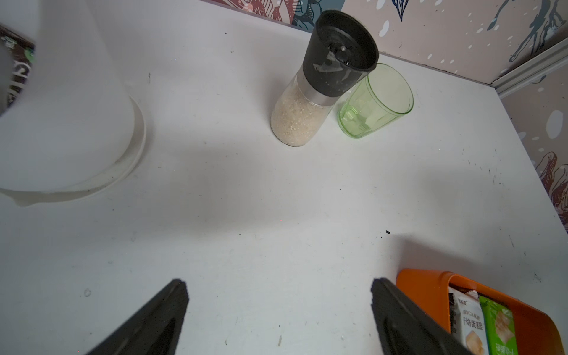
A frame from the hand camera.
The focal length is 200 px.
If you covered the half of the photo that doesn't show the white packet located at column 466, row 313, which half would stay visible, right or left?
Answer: Right
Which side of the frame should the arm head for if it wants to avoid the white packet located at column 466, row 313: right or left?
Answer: Left
